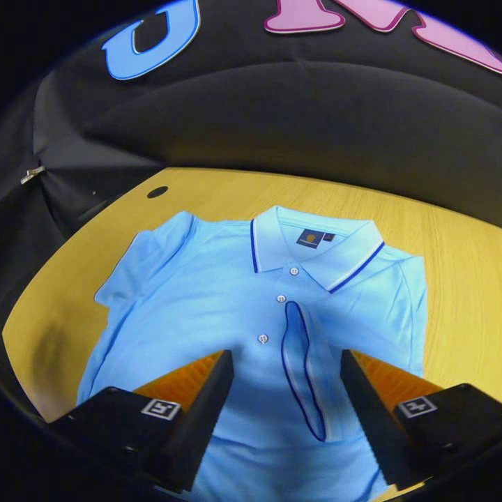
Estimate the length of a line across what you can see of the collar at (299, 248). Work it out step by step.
Physical size ~ 15.3 cm
Edge pixels: (251, 241), (371, 259)
Apparent size = sqrt((371 - 251)**2 + (259 - 241)**2) = 121 px
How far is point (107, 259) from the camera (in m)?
0.296
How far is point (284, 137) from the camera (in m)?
0.342
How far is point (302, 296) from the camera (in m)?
0.228
